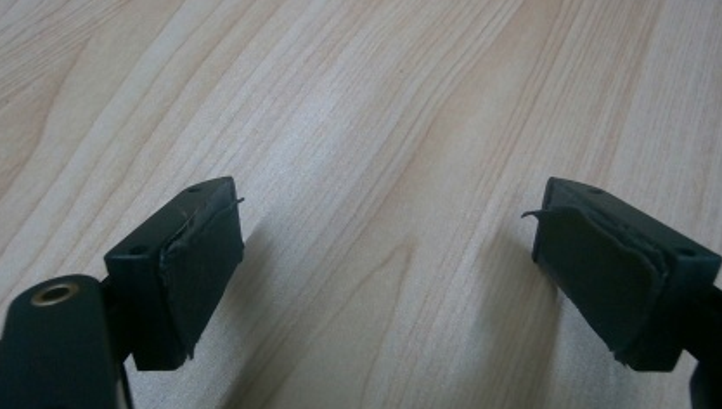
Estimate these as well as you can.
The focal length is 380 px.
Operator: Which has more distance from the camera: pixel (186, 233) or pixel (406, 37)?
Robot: pixel (406, 37)
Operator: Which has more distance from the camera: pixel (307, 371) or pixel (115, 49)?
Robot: pixel (115, 49)
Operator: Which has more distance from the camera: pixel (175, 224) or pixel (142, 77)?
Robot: pixel (142, 77)
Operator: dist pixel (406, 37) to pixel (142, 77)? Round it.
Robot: around 9cm
